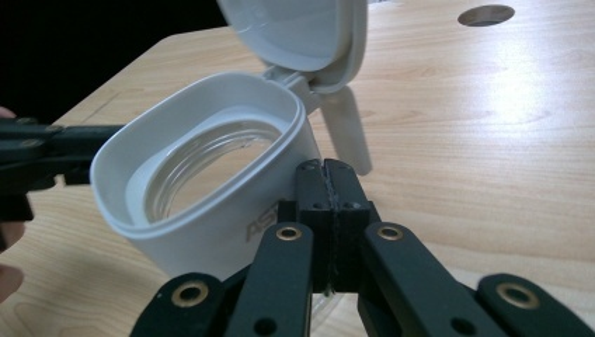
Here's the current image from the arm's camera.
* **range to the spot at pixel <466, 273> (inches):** 5.8
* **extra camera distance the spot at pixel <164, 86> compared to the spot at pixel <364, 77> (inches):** 5.4
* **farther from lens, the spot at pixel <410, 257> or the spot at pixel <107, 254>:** spot at pixel <107, 254>
